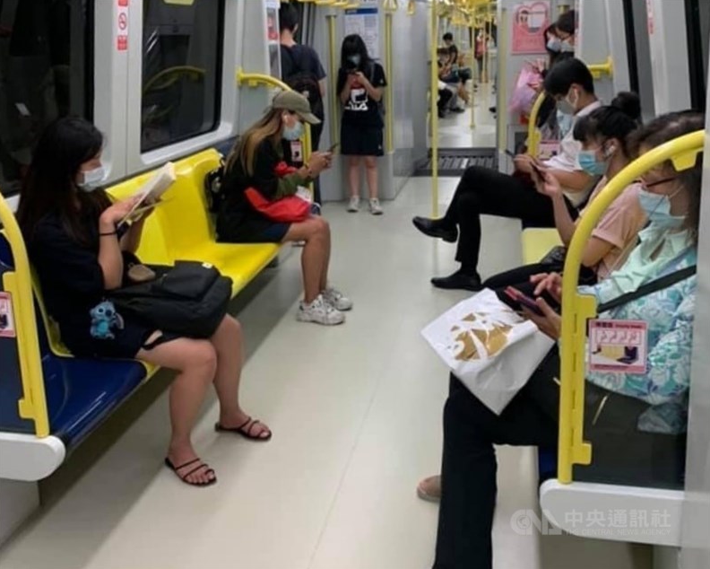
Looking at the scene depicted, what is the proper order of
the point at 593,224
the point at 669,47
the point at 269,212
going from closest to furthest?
1. the point at 593,224
2. the point at 669,47
3. the point at 269,212

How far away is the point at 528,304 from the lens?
7.29ft

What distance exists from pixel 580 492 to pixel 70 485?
1901 mm

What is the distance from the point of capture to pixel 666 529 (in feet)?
6.94

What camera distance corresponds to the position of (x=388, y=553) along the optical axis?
108 inches

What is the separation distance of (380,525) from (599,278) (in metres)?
1.11

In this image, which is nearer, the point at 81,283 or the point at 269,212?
the point at 81,283

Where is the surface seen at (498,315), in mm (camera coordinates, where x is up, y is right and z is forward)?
(-84, 390, 2377)

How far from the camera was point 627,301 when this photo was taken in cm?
207

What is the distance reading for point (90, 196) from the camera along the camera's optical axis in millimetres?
3016

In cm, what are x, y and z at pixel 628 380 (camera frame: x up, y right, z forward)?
(-23, 66, 210)

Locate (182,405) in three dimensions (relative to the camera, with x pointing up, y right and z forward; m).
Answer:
(-0.43, -0.62, 3.13)

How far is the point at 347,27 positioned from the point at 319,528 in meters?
5.72

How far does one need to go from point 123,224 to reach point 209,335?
1.60 ft

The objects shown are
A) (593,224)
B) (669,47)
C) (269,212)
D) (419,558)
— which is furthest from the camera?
(269,212)

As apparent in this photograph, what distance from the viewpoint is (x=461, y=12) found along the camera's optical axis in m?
15.4

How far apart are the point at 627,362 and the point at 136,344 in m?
1.70

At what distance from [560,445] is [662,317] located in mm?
389

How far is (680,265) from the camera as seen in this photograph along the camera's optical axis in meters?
2.14

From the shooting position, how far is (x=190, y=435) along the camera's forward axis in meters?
3.41

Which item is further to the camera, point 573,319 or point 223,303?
point 223,303

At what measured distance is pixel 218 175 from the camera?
15.8 feet

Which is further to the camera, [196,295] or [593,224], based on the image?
[196,295]
